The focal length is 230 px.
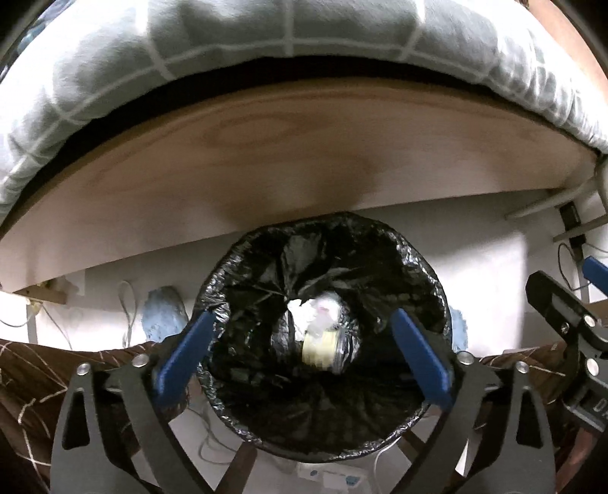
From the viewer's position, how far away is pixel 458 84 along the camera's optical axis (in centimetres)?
9.5

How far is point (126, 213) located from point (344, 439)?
306mm

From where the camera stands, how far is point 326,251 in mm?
295

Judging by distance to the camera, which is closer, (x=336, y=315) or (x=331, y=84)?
(x=331, y=84)

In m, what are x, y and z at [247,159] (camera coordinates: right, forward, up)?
(-0.036, 0.144, 0.060)

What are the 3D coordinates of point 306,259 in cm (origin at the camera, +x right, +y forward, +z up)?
(0.6, 31.0, -1.2)

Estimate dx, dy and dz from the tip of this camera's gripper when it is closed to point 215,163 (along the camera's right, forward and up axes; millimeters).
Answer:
(-57, 9, 92)

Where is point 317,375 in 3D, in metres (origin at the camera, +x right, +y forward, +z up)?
(0.029, 0.377, -0.226)

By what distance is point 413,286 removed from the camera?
248 millimetres

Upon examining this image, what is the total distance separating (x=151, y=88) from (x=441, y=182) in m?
0.268

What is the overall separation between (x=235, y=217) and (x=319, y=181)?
0.087 meters

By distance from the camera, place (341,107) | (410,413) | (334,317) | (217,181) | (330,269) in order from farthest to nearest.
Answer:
1. (334,317)
2. (330,269)
3. (410,413)
4. (217,181)
5. (341,107)

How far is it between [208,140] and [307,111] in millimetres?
59

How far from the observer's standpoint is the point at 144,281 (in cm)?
48.8

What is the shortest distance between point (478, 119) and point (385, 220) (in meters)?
0.411

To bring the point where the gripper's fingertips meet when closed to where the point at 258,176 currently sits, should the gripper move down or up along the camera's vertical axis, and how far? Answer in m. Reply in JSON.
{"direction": "up", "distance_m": 0.089}

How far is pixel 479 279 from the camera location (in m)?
0.484

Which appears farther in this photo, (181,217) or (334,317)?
(334,317)

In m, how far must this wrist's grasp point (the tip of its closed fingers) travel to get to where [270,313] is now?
0.259

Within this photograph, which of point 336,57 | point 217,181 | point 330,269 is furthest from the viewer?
point 330,269

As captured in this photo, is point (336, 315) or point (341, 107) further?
point (336, 315)

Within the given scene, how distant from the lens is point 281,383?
290 mm

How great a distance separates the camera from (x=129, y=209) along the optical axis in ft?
0.511

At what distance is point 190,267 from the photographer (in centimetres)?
49.6

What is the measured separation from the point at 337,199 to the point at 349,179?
37 millimetres

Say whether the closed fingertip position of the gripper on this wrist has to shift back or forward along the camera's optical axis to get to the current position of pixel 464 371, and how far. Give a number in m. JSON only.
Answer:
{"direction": "back", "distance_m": 0.072}

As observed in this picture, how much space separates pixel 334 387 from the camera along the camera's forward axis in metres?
0.331
